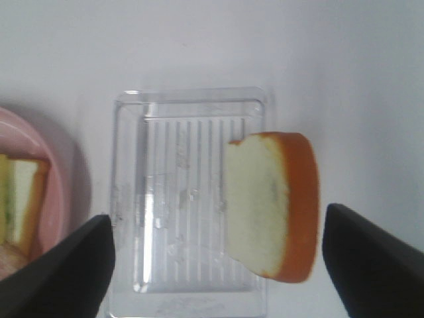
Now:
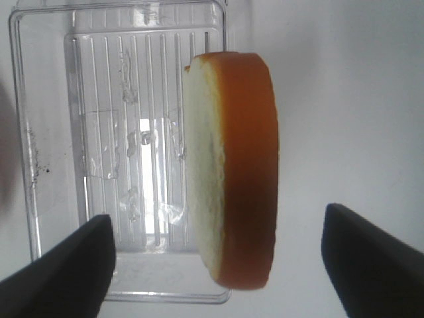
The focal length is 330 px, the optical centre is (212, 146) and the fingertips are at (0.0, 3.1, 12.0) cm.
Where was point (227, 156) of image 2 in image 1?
[291, 189]
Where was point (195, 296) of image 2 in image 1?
out of view
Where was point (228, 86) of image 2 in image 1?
[289, 148]
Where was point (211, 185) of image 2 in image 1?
[271, 213]
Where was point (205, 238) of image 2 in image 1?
[264, 251]
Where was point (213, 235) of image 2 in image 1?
[274, 244]
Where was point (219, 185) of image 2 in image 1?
[282, 209]
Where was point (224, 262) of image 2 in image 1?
[287, 257]
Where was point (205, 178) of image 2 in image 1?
[264, 210]
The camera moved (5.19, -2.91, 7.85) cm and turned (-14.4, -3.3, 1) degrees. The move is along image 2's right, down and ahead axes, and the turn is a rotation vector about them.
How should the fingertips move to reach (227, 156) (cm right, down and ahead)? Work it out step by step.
Match in image 1: (291, 189)
Lens distortion: small
With the camera's turn undone = (291, 189) rotated by (14.4, 3.3, -1) degrees = (311, 104)
Parallax in x = 311 - 227 = 84 px
Pixels from centre = 311 - 212 = 99 px
Depth = (focal length · move right - pixels from centre · move ahead) / parallax = (330 · 5.19 - 99 · 7.85) / 84 = (1712.7 - 777.15) / 84 = 935.55 / 84 = 11.1 cm
Right of the camera = (x - centre x) · depth / focal length = (227 - 212) · 11.1 / 330 = 0.5 cm
Down from the camera = (y - centre y) · depth / focal length = (156 - 146) · 11.1 / 330 = 0.3 cm
From the fingertips = (right, down, depth) - fingertips = (0.5, 0.3, 11.1) - (0.0, 3.1, 12.0) = (0.5, -2.8, -0.9) cm
Between the fingers? no
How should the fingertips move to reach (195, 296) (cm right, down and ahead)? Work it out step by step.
Match in image 1: out of view, so can't triangulate
Estimated depth ≈ 26.7 cm
Right of the camera = (x - centre x) · depth / focal length = (195 - 212) · 26.7 / 330 = -1.4 cm
Down from the camera = (y - centre y) · depth / focal length = (296 - 146) · 26.7 / 330 = 12.1 cm
From the fingertips = (right, down, depth) - fingertips = (-1.4, 12.1, 26.7) - (0.0, 3.1, 12.0) = (-1.4, 9.0, 14.7) cm
Between the fingers? no
